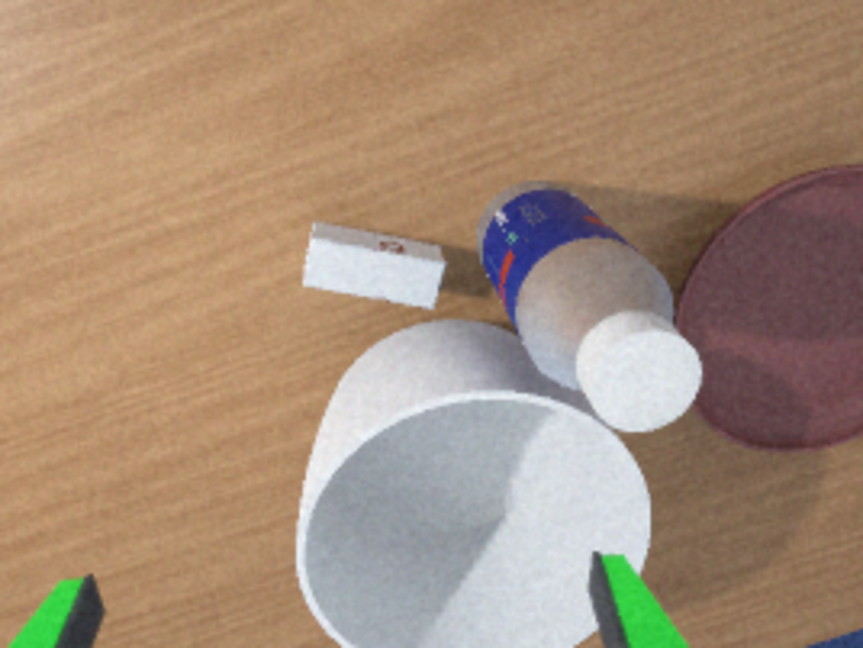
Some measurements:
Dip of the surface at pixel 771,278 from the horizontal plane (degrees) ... 0
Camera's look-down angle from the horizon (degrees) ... 65
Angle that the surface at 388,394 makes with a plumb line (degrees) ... 3
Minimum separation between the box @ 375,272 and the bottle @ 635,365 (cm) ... 1.5
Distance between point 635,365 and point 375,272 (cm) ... 12.0
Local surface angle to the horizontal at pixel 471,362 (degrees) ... 85
